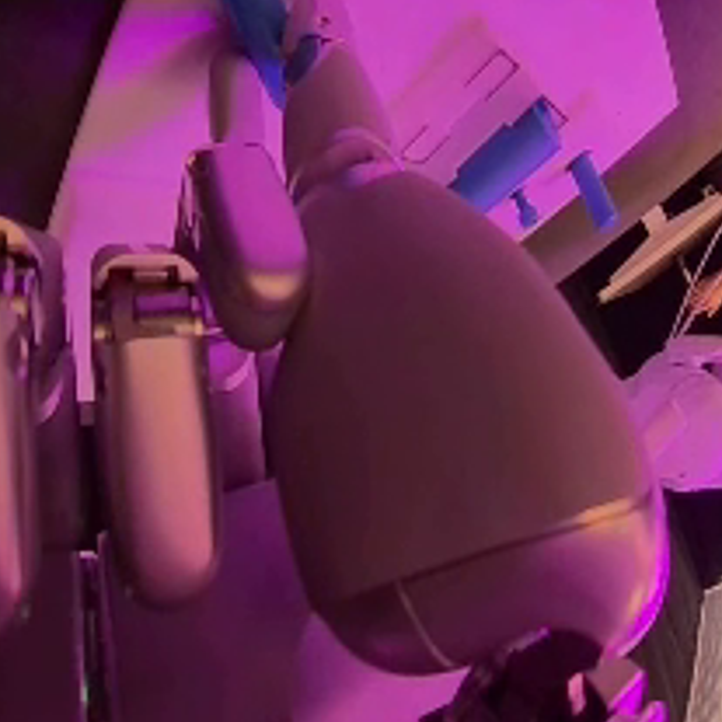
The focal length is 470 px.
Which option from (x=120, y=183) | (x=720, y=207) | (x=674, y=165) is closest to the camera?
(x=120, y=183)

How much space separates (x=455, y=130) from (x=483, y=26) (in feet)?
0.13

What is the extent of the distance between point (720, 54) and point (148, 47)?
0.42 m

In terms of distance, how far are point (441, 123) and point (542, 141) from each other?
4.5 cm

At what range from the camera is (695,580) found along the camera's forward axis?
8.460 ft

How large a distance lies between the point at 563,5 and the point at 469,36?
0.160ft

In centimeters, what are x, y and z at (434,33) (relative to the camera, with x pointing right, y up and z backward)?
(2.7, 8.9, -14.3)

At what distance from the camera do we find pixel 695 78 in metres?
0.30

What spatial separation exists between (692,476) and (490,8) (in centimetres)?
39.3

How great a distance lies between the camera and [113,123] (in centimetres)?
11.8

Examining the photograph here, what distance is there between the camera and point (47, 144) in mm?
117

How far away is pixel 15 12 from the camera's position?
7.9 centimetres

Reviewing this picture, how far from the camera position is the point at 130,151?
0.13 metres

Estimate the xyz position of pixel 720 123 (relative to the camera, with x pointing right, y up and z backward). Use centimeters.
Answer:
(45.4, 20.2, -45.1)

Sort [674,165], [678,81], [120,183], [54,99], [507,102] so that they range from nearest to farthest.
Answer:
[54,99] < [120,183] < [507,102] < [678,81] < [674,165]

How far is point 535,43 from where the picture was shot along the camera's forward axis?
0.17 metres

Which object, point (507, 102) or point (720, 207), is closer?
point (507, 102)

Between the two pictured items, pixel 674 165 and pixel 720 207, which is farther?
pixel 720 207

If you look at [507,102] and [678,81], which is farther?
[678,81]

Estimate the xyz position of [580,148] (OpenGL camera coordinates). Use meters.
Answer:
(0.151, 0.107, -0.282)

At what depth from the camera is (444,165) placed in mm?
197

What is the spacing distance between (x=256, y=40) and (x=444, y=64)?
0.277 feet

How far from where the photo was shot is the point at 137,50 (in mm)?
102
